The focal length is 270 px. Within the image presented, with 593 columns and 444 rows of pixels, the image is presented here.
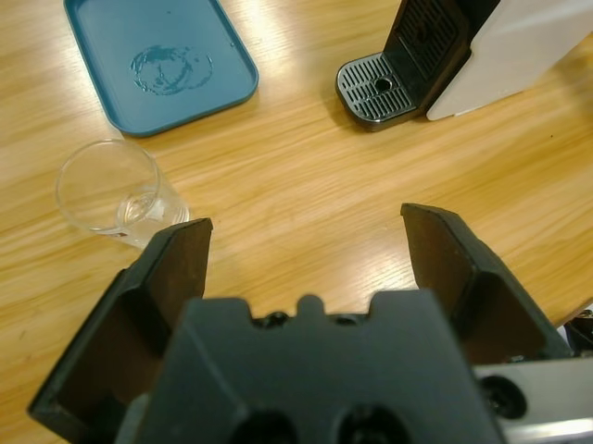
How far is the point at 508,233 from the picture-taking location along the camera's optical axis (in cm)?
31.8

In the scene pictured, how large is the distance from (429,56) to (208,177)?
0.829ft

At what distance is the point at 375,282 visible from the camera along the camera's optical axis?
0.29 metres

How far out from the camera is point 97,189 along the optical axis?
262 mm

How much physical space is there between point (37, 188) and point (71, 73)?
14.0cm

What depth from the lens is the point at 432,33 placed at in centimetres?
25.4

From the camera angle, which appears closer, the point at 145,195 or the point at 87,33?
the point at 145,195

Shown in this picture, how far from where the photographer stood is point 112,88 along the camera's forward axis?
0.30 metres

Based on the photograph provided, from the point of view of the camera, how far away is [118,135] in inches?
11.50

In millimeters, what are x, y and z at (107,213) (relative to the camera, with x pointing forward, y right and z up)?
(273, -194, 26)

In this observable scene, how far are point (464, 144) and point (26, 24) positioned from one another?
55.7 cm

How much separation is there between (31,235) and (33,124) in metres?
0.12

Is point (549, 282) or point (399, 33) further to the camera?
point (549, 282)

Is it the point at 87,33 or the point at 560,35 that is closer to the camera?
the point at 560,35

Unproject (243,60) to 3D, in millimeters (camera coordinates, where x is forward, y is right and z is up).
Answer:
(328, -71, 214)

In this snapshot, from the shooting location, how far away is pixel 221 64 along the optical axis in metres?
0.32

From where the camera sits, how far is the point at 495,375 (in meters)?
0.05
